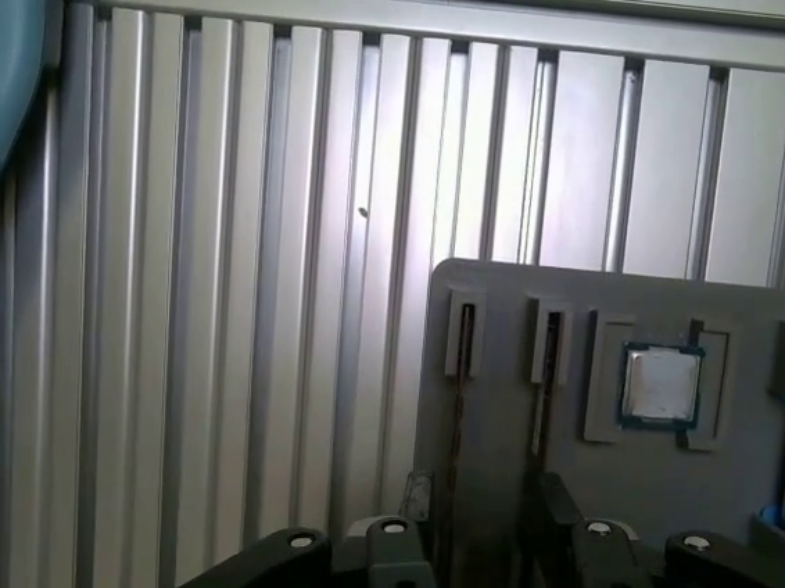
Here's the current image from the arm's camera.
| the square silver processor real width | 32mm |
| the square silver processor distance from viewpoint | 238mm |
